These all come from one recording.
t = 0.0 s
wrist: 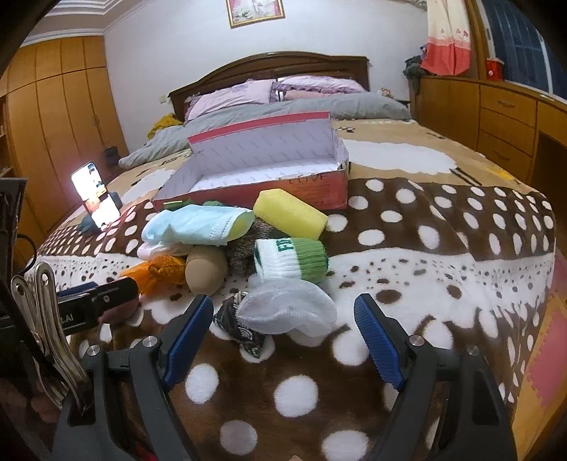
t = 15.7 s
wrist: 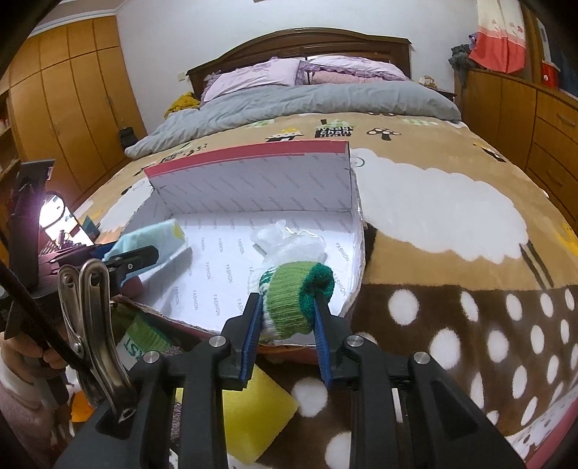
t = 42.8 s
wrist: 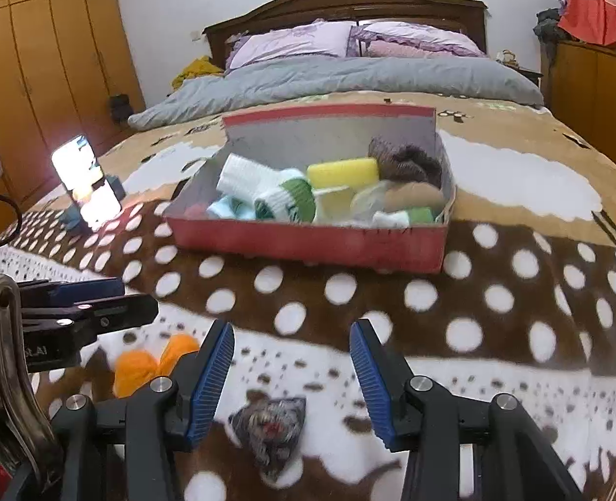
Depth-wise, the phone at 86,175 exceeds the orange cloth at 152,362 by 0.212 meters.
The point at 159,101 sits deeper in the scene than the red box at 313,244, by 2.141 meters.
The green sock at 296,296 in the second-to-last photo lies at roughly 0.104 meters from the camera.
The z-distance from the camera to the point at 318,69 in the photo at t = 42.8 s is 0.977 meters.
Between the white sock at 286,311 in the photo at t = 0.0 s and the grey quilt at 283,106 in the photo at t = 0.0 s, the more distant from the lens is the grey quilt.
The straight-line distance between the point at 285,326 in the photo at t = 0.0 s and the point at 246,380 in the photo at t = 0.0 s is 0.049 meters.
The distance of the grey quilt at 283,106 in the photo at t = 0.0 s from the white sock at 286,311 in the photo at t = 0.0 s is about 1.098 meters.
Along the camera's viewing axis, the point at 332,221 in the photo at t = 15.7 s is 0.236 meters out.
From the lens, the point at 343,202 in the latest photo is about 0.301 meters away.
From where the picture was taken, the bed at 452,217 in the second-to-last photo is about 0.222 meters away.
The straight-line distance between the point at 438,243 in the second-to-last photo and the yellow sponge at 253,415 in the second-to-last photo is 0.226 meters.
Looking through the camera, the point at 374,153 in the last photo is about 0.288 meters away.
